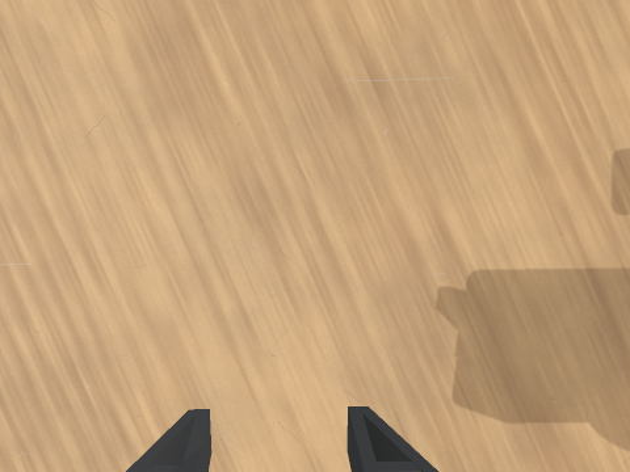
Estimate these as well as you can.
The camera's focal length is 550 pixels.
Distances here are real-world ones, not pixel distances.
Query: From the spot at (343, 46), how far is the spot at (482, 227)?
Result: Around 10.3 cm.
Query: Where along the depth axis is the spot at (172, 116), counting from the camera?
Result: Looks like 24.4 cm.
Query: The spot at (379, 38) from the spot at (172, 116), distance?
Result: Close to 10.0 cm.
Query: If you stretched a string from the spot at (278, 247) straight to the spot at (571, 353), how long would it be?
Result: Roughly 14.1 cm in a straight line.
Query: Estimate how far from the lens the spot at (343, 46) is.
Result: I'd say 24.7 cm.
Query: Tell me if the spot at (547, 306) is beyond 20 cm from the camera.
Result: yes
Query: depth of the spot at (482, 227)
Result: Maybe 25.2 cm.
